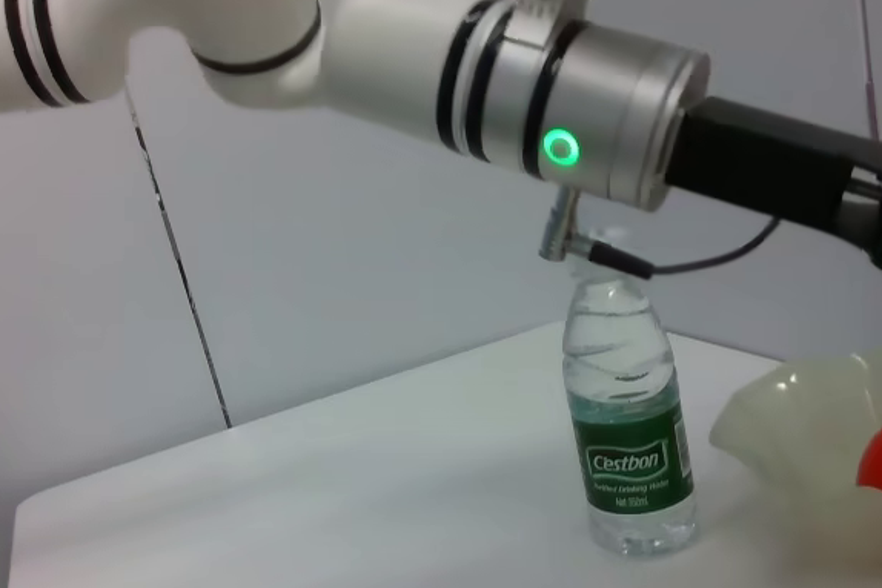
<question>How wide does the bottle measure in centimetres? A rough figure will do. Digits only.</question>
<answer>6</answer>
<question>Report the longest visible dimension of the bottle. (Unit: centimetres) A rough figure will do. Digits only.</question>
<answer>16</answer>
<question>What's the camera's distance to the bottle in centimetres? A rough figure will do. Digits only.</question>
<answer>48</answer>
